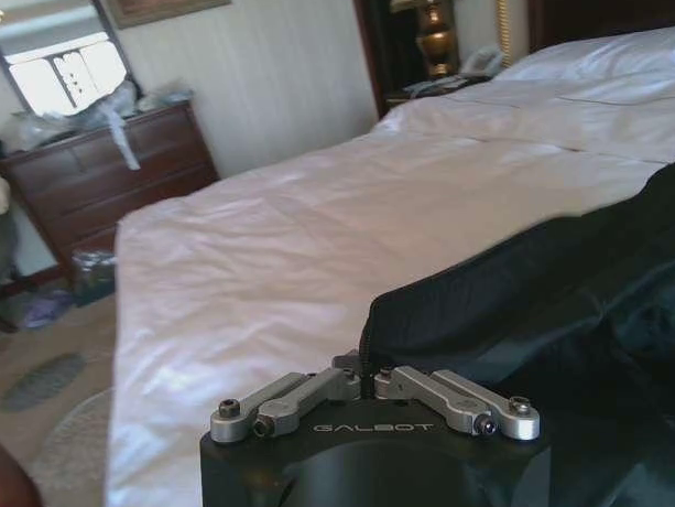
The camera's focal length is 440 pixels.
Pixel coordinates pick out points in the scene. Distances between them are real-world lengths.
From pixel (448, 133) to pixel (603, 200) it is 2.4 ft.
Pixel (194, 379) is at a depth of 2.0 ft.
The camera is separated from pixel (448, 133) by 4.7 ft.
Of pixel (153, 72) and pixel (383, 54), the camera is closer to pixel (153, 72).
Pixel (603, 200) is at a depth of 2.5 ft.
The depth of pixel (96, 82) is 9.5 ft.
